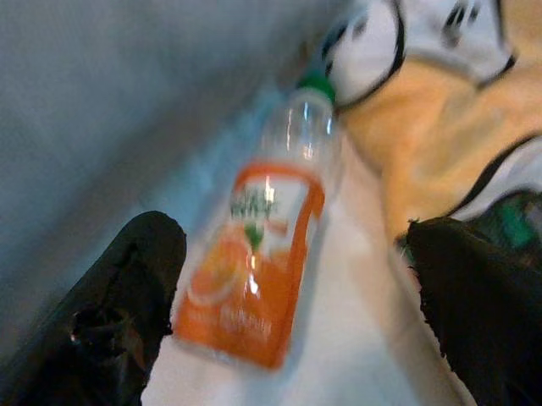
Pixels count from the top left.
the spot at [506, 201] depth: 7.7 inches
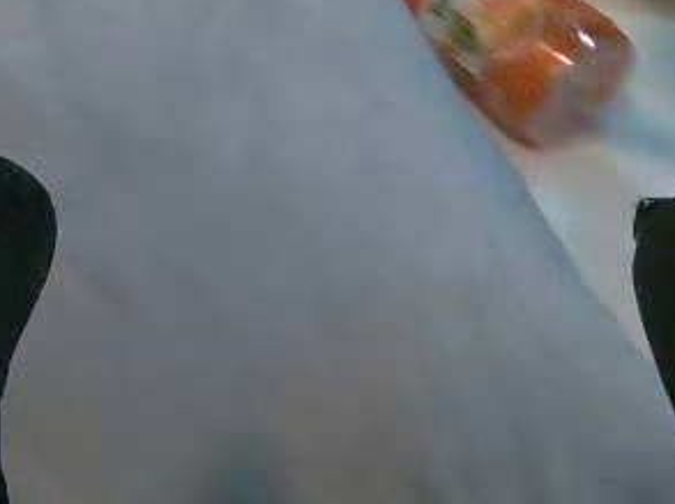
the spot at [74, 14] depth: 10.1 inches
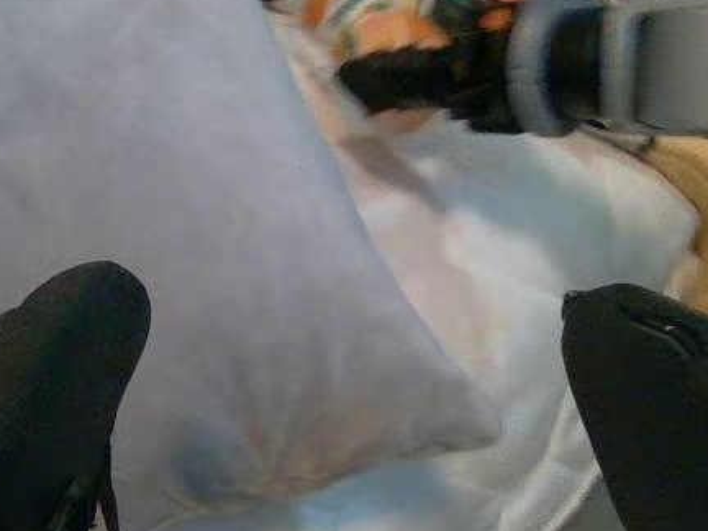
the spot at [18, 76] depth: 7.9 inches
